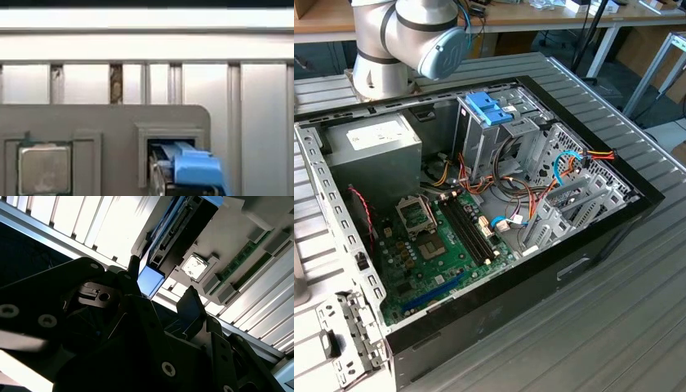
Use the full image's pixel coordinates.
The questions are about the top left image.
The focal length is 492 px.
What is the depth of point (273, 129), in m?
0.333
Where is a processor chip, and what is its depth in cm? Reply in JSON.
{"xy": [45, 171], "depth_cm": 30.8}
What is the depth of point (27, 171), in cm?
30.6
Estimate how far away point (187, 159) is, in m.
0.173
